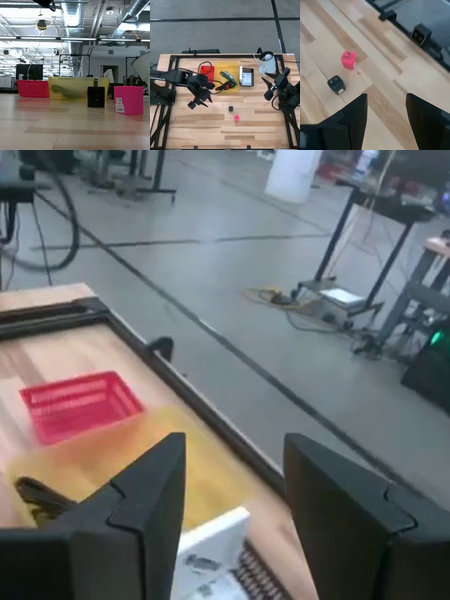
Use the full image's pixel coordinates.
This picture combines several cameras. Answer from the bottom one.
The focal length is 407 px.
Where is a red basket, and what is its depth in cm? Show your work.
Pixel: (81, 406)
Edges: (31, 419), (128, 384)
Apparent span = sqrt((128 - 31)^2 + (419 - 384)^2) = 103 px
Real span ≈ 15.2 cm
Distance from the camera = focal length * real span / apparent span = 407 * 15.2 / 103 = 60.1 cm
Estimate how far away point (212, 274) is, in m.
3.578
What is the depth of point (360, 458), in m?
2.089
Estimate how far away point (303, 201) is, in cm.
556.7
